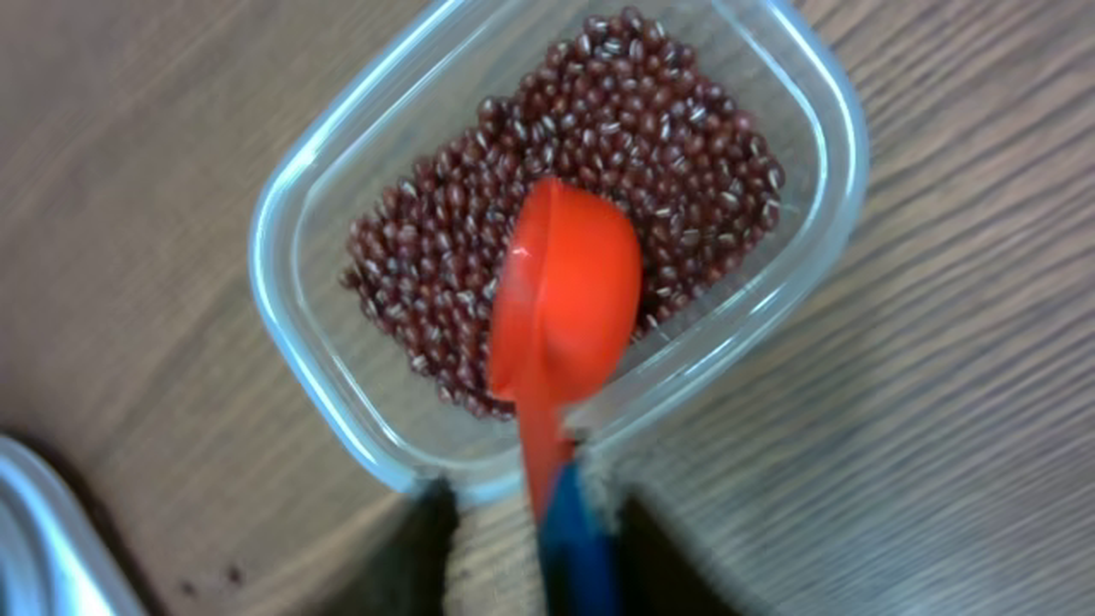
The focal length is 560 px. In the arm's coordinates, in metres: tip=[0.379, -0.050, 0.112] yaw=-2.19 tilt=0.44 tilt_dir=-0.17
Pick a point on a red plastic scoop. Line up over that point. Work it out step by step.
Red plastic scoop: at (568, 325)
Where the gripper would land: (608, 387)
Gap right in the image ≈ -0.001 m
Gap up in the image ≈ 0.030 m
Image right, in the arm's axes = (cos(yaw), sin(yaw)) = (cos(-2.19), sin(-2.19)) = (-0.580, -0.814)
Image up, in the arm's axes = (-sin(yaw), cos(yaw)) = (0.814, -0.580)
Move = gap right * image right + gap up * image up = -0.001 * (-0.580, -0.814) + 0.030 * (0.814, -0.580) = (0.025, -0.017) m
New position = tip + move = (0.379, -0.050) + (0.025, -0.017) = (0.404, -0.067) m
Distance to move = sqrt(0.025^2 + (-0.017)^2) = 0.030 m
Lined up before moving (within 0.02 m)? 0.030 >= 0.02, so no
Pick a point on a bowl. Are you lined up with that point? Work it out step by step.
Bowl: at (473, 43)
Where the gripper would land: (608, 387)
Gap right in the image ≈ -0.033 m
Gap up in the image ≈ 0.107 m
Image right, in the arm's axes = (cos(yaw), sin(yaw)) = (cos(-2.19), sin(-2.19)) = (-0.580, -0.814)
Image up, in the arm's axes = (-sin(yaw), cos(yaw)) = (0.814, -0.580)
Move = gap right * image right + gap up * image up = -0.033 * (-0.580, -0.814) + 0.107 * (0.814, -0.580) = (0.106, -0.035) m
New position = tip + move = (0.379, -0.050) + (0.106, -0.035) = (0.485, -0.085) m
Distance to move = sqrt(0.106^2 + (-0.035)^2) = 0.112 m
Lined up (within 0.02 m)? 0.112 >= 0.02, so no
